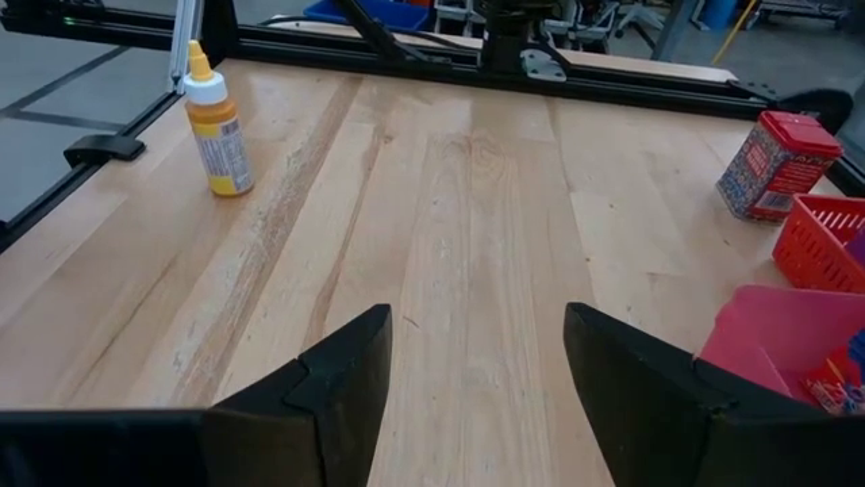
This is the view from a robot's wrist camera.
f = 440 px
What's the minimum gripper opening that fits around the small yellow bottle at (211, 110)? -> Maybe 3.3 cm.
